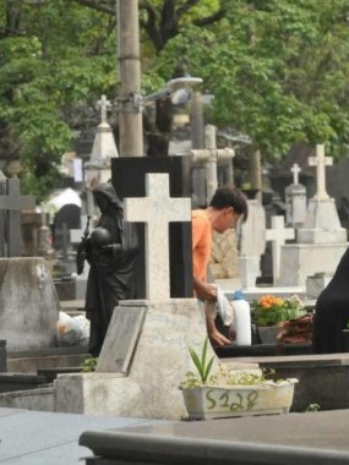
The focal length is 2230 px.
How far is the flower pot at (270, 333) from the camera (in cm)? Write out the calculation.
Opposite edges: (256, 329), (281, 329)
Real size ≈ 18.8 cm
Size in the image = 281 − 256 = 25 px
Depth = focal length × real size / size in the image = 2230 × 18.8 / 25 = 1677.0 cm
